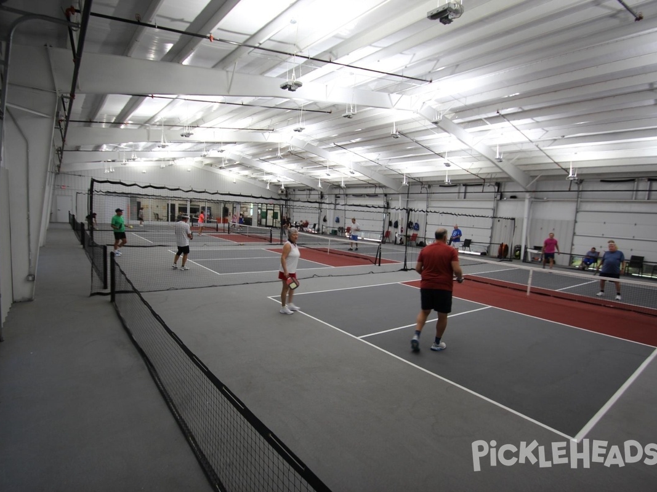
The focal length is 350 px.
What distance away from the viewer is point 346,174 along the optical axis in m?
28.8

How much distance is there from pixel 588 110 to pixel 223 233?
77.4ft

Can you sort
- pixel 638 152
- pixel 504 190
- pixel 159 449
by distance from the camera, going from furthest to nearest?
pixel 504 190, pixel 638 152, pixel 159 449

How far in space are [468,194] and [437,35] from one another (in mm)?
17684

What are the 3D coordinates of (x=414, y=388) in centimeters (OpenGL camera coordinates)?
(108, -179, -444)

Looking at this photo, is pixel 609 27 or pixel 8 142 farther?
pixel 609 27

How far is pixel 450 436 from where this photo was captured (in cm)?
352

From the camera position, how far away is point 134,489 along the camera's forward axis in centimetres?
266

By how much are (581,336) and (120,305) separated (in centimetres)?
927

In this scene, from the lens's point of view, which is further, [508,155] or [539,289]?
[508,155]

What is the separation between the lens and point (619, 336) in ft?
23.3

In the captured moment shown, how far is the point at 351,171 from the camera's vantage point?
26.8 m

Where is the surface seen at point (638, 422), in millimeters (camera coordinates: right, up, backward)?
(3471, -1978, -3995)

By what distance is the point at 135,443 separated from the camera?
3.16 m

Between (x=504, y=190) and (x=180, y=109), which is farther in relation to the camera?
(x=504, y=190)

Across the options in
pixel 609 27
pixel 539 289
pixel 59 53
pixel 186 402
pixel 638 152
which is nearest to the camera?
pixel 186 402

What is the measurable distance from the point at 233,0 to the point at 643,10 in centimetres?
839

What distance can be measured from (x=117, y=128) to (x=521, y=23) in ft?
60.9

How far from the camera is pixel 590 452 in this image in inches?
135

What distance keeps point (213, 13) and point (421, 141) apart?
13192 mm

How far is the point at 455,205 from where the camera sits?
25333 mm

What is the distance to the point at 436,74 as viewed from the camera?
432 inches

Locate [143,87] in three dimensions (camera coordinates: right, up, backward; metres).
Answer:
(-4.36, 3.76, -8.20)
